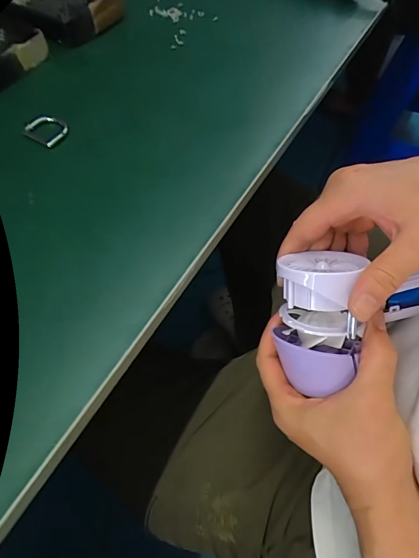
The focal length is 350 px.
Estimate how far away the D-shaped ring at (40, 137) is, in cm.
29.9
